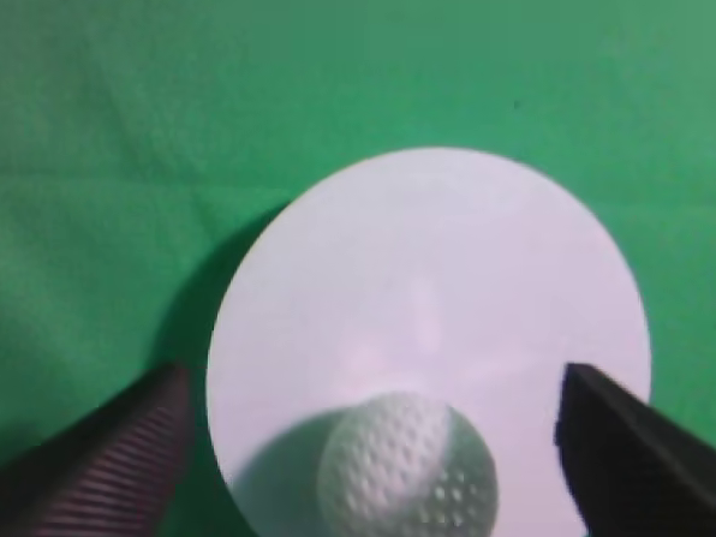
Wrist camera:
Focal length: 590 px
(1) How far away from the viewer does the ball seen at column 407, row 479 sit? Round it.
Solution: Approximately 0.13 metres.
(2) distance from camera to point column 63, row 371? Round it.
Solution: Approximately 0.18 metres.
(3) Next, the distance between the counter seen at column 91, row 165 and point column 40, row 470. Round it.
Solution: Approximately 0.12 metres.
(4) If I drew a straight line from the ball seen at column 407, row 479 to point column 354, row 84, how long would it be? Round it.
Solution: Approximately 0.11 metres.
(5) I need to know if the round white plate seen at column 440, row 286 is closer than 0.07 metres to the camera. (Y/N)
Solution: N.
